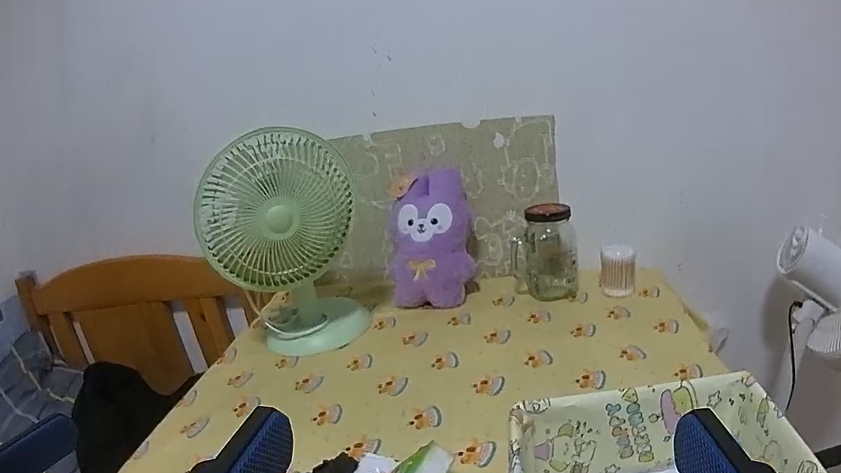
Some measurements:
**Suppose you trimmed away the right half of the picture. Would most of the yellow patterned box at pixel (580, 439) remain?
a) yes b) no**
b

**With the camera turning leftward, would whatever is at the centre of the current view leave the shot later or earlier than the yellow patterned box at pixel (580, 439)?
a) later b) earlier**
a

